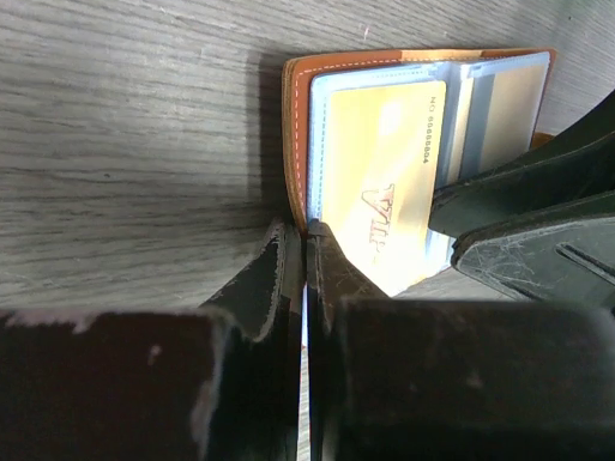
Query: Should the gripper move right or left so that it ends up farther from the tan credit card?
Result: left
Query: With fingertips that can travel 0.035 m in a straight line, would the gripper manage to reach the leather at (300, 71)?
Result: nope
